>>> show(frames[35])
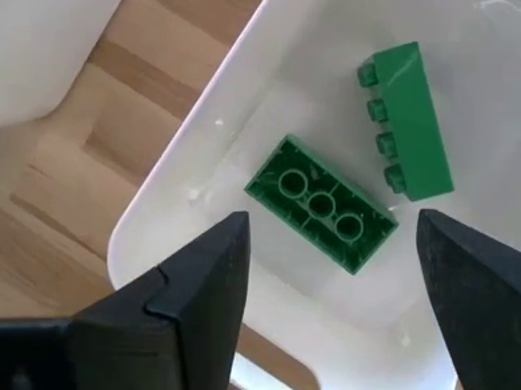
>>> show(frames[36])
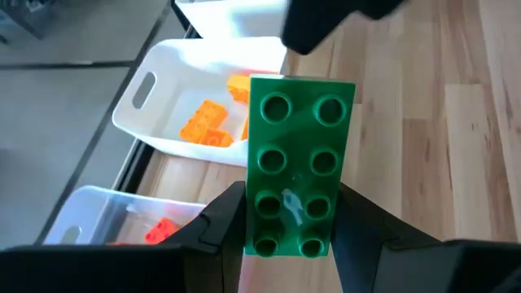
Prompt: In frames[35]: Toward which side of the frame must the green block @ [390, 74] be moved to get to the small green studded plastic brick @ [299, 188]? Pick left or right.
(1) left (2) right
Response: (1)

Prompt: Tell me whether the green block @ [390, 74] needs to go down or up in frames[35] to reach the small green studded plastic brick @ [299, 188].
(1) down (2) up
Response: (1)

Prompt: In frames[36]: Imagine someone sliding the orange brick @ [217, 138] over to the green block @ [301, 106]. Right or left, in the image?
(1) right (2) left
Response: (1)

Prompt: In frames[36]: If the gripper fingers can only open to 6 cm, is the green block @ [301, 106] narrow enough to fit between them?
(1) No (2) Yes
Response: (2)

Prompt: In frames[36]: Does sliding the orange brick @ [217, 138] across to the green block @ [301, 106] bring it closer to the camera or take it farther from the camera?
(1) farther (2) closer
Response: (2)

